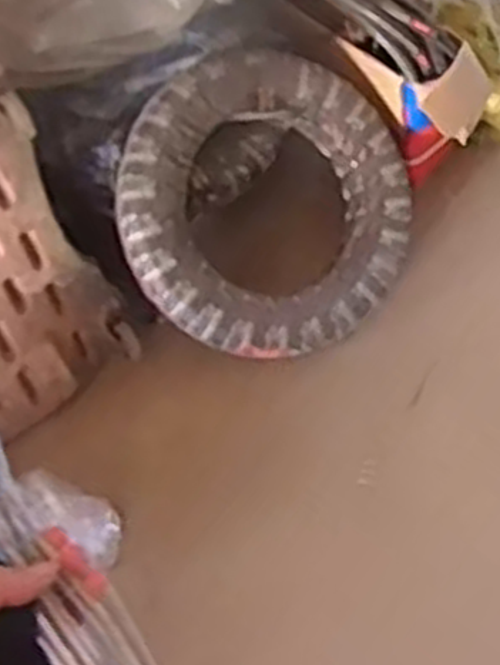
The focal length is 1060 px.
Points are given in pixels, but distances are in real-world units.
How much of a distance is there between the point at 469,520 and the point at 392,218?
513mm

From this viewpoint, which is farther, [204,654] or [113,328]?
[113,328]

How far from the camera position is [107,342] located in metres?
1.77

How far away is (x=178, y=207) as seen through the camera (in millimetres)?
1628

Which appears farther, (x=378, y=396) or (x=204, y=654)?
(x=378, y=396)

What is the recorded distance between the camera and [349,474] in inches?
65.19

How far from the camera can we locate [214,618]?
1544mm

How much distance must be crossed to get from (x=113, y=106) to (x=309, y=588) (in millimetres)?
804

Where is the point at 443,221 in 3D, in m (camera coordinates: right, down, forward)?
(0.352, -0.202, 1.894)

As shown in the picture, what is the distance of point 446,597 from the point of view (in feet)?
4.96

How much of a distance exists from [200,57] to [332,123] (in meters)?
0.24

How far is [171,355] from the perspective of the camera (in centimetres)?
177.7

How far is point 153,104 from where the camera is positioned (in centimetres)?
165.7

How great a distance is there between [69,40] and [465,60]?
635 millimetres

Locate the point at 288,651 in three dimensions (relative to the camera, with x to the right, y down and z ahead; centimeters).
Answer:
(5.5, 44.8, 150.0)

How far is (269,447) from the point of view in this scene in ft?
5.61

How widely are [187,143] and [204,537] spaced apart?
1.981 ft

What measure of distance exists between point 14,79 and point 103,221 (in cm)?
28.0

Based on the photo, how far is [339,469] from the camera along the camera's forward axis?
1.66 meters

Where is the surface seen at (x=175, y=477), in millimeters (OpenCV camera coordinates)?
(-115, 228, 1688)
